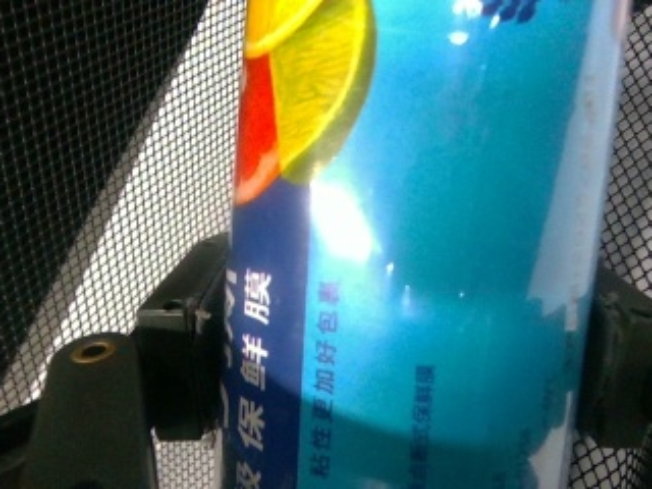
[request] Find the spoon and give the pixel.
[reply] not in view
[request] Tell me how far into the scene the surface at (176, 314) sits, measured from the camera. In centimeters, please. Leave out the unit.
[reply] 7
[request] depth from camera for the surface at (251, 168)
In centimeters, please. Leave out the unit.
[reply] 6
